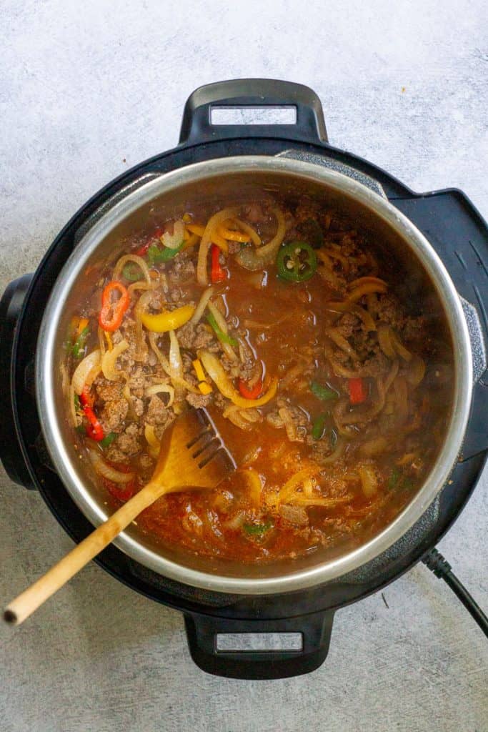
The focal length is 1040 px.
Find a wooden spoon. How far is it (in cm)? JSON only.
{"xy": [171, 475], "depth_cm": 60.0}
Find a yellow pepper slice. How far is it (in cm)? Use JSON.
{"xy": [168, 319], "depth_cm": 63.3}
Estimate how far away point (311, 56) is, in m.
0.730
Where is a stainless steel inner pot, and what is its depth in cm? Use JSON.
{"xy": [223, 191], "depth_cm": 61.2}
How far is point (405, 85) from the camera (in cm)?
72.8
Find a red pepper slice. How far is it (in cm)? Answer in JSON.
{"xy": [113, 307], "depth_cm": 62.7}
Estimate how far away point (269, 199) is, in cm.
62.6
